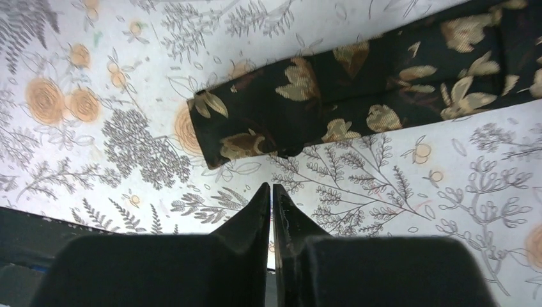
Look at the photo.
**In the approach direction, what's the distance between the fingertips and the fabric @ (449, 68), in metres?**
0.056 m

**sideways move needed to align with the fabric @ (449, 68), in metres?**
0.100 m right

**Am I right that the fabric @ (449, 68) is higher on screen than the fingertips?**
yes

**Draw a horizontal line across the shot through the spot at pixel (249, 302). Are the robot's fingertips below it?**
no

